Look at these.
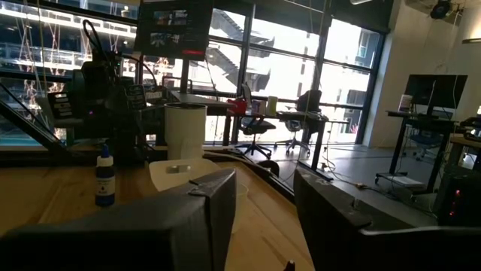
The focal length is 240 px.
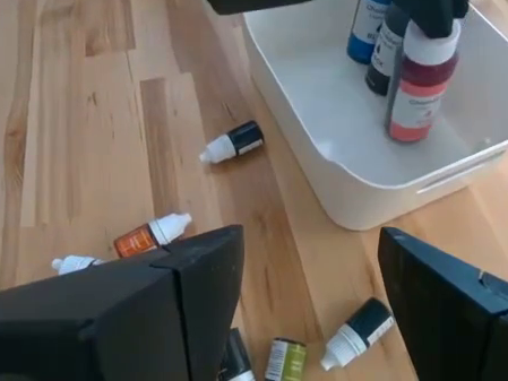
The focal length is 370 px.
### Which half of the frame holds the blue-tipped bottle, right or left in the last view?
Right

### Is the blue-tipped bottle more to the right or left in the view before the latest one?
Left

